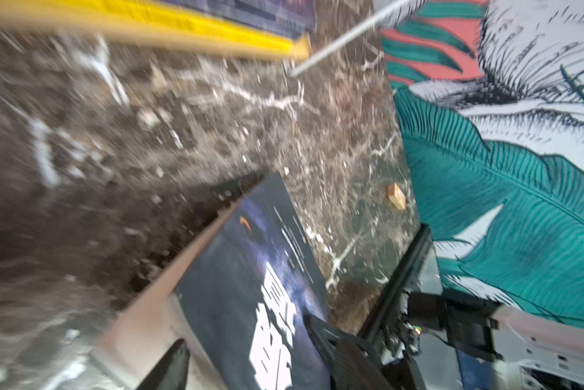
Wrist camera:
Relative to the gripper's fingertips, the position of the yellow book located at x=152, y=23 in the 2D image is higher.
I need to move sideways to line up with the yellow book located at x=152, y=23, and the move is 6.8 centimetres to the left.
